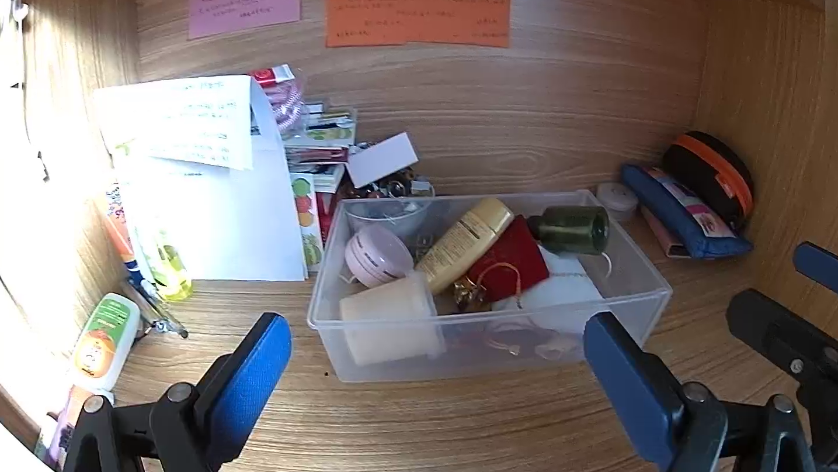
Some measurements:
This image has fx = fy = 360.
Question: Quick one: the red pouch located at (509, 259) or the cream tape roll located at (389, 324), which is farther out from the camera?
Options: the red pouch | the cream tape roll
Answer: the red pouch

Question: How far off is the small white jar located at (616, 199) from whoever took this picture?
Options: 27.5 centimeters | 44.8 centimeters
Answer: 44.8 centimeters

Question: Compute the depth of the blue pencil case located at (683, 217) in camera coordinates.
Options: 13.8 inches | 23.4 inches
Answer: 13.8 inches

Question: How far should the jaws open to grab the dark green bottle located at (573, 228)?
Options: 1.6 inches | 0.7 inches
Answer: 1.6 inches

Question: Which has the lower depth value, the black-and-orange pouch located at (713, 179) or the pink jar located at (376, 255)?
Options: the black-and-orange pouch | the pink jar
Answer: the pink jar

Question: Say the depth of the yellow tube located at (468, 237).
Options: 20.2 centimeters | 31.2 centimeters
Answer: 31.2 centimeters

